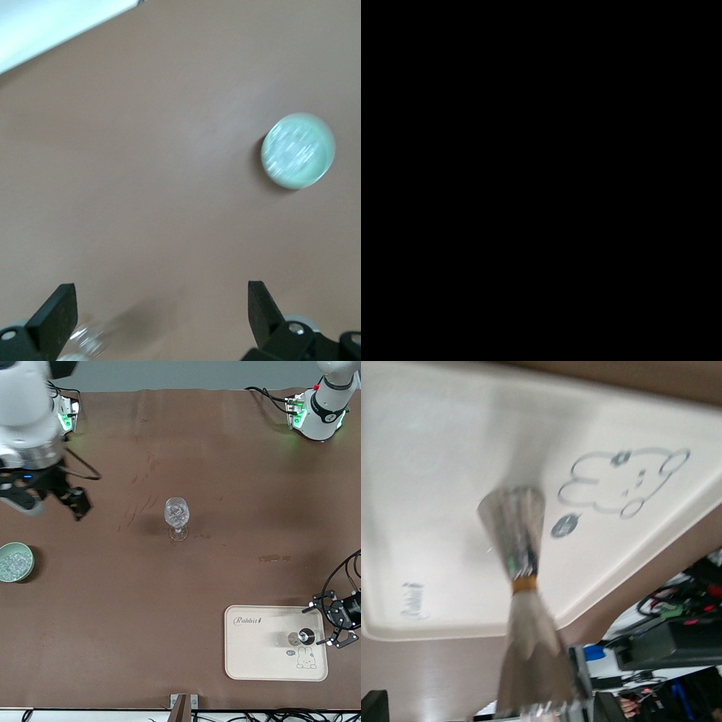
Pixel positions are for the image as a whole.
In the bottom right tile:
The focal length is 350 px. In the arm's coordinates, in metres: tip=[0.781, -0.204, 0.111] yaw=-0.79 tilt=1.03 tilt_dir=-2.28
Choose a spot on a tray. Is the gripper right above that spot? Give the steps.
Tray: at (402, 478)
Going straight down, the gripper lands at: (467, 518)
Error right in the image ~ -0.027 m
Error up in the image ~ 0.041 m
Image right, in the arm's axes = (cos(yaw), sin(yaw)) = (cos(-0.79), sin(-0.79)) = (0.704, -0.710)
Image up, in the arm's axes = (-sin(yaw), cos(yaw)) = (0.710, 0.704)
Move = error right * image right + error up * image up = -0.027 * (0.704, -0.710) + 0.041 * (0.710, 0.704) = (0.010, 0.048) m
New position = tip + move = (0.781, -0.204) + (0.010, 0.048) = (0.791, -0.156) m
Distance to move = sqrt(0.010**2 + 0.048**2) = 0.049 m
Lined up (within 0.02 m)? 0.049 >= 0.02, so no
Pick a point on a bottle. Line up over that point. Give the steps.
Bottle: at (523, 604)
Going straight down, the gripper lands at: (467, 518)
Error right in the image ~ 0.025 m
Error up in the image ~ 0.008 m, after correcting for the viewing angle (in raw pixels, the point is below the landing spot)
Image right, in the arm's axes = (cos(yaw), sin(yaw)) = (cos(-0.79), sin(-0.79)) = (0.704, -0.710)
Image up, in the arm's axes = (-sin(yaw), cos(yaw)) = (0.710, 0.704)
Move = error right * image right + error up * image up = 0.025 * (0.704, -0.710) + 0.008 * (0.710, 0.704) = (0.023, -0.012) m
New position = tip + move = (0.781, -0.204) + (0.023, -0.012) = (0.804, -0.216) m
Distance to move = sqrt(0.023**2 + (-0.012)**2) = 0.026 m
Lined up already (within 0.02 m)? 0.026 >= 0.02, so no
